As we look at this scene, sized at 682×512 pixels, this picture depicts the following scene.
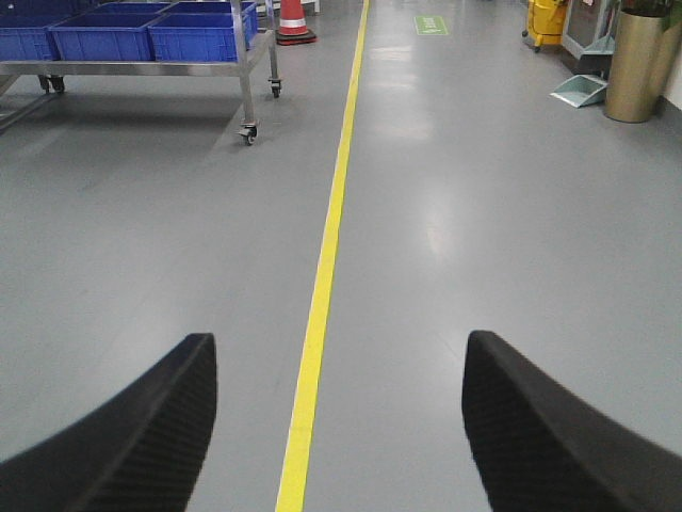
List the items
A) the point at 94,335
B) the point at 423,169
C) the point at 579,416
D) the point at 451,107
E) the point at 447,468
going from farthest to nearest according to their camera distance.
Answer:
1. the point at 451,107
2. the point at 423,169
3. the point at 94,335
4. the point at 447,468
5. the point at 579,416

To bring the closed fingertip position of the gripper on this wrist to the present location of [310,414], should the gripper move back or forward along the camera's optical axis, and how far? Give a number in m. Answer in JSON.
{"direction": "forward", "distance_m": 1.203}

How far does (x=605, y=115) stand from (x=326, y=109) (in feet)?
5.094

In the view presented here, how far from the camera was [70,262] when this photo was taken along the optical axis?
1.882 meters

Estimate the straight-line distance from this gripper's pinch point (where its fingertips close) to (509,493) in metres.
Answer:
0.043

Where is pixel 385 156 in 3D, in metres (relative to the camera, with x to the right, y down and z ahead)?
(0.227, -0.405, 2.564)

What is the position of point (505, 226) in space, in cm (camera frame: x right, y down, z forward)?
(63.9, -4.9, 202.5)

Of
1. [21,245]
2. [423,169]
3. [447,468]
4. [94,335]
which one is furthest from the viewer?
[423,169]

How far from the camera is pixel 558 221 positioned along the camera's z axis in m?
2.045

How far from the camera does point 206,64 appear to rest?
255.7cm

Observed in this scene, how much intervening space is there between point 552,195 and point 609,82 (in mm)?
1116

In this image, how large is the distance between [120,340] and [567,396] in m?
1.635

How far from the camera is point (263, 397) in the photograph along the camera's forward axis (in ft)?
4.493

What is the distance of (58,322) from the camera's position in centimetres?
162.5

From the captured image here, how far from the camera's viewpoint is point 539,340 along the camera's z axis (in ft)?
4.989

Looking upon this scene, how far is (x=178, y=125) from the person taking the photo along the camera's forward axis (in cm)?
294.2

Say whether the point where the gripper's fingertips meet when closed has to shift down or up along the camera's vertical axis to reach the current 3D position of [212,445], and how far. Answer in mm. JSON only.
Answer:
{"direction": "down", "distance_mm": 456}

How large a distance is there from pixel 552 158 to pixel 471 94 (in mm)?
937

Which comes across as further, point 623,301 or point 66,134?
point 66,134

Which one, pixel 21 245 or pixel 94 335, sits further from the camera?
pixel 21 245

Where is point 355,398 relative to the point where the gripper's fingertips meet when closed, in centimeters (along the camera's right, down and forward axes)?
(4.3, 37.9, 124.1)

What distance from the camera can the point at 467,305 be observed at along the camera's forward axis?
1653 millimetres

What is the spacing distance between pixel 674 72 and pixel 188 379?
3287 millimetres

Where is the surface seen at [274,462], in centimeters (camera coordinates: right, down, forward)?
(-14.7, 51.0, 121.6)

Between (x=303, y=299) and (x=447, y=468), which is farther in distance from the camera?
(x=303, y=299)

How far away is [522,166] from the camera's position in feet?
7.996

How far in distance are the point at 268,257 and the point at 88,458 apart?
182.5cm
